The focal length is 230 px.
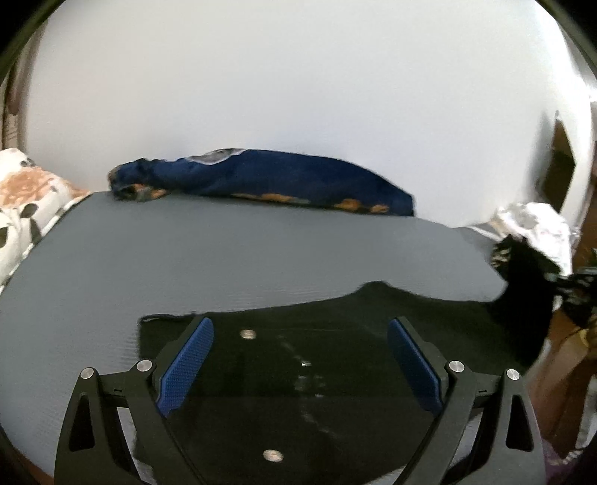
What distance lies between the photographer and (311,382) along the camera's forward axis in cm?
18.9

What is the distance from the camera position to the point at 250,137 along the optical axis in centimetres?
51.8

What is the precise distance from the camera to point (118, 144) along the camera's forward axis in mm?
421

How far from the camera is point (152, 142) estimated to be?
0.454 meters

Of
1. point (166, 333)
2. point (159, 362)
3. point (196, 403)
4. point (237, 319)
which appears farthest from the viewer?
point (237, 319)

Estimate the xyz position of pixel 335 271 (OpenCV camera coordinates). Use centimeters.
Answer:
(5.8, 3.1, 36.7)

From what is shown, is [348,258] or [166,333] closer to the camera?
[166,333]

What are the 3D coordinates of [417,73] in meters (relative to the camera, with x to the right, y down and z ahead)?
(0.351, -0.533, 0.458)

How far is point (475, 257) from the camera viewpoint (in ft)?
1.877

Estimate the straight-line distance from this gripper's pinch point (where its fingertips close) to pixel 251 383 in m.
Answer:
0.102

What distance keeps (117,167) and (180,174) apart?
0.182 metres

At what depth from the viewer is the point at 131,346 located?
181 millimetres

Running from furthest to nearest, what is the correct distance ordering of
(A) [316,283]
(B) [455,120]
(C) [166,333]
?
(B) [455,120], (A) [316,283], (C) [166,333]

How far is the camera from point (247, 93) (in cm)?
45.2

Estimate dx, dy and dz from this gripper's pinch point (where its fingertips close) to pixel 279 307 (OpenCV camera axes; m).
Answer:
(-0.023, 0.029, 0.130)

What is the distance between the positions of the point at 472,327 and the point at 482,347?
4.5cm

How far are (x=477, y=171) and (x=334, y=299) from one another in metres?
0.902

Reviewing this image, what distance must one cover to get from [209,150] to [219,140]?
0.036m

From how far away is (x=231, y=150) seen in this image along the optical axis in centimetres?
46.9

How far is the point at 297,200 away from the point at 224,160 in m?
0.190

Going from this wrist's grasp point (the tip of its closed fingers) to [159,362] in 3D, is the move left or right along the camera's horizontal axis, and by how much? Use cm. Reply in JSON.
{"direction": "left", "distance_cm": 5.3}

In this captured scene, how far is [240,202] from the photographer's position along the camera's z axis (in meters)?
0.499

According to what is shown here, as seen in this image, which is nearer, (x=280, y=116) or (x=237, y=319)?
(x=237, y=319)

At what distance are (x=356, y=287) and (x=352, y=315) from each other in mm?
79

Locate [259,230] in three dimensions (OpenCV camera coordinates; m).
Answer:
(-0.074, -0.041, 0.422)

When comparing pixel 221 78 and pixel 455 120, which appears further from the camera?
pixel 455 120

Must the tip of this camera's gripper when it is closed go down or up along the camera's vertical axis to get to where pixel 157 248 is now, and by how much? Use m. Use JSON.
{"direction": "up", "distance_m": 0.041}
